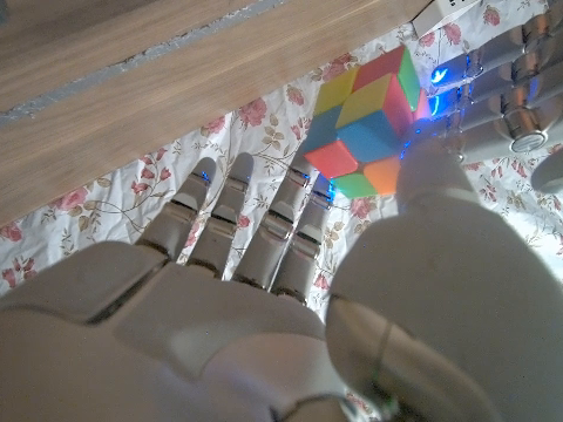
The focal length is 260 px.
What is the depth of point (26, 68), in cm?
19.4
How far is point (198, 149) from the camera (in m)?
0.513
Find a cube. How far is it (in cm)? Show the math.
Pixel: (375, 118)
Edges: (338, 137), (408, 107)
Size in pixels = √((408 − 338)² + (137 − 107)²) = 76 px
Actual size ≈ 3.4 cm
Distance from the camera = focal length × actual size ÷ size in pixels = 260 × 3.4 ÷ 76 = 11.6 cm
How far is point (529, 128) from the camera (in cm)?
13.3
